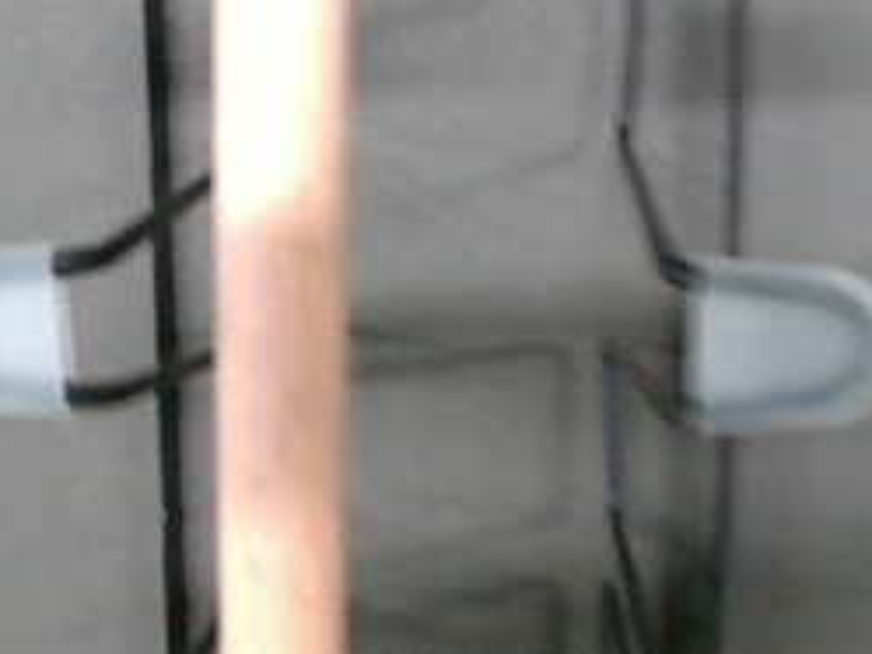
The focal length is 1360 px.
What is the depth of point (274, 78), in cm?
12.8
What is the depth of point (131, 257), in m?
0.31
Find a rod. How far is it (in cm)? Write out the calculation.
Pixel: (292, 169)
Opposite edges: (215, 307), (344, 307)
Apparent size = 344 - 215 = 129 px
Real size: about 1.3 cm
Distance from the camera = focal length * real size / apparent size = 1360 * 1.3 / 129 = 13.7 cm
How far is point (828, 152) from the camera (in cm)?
30.3
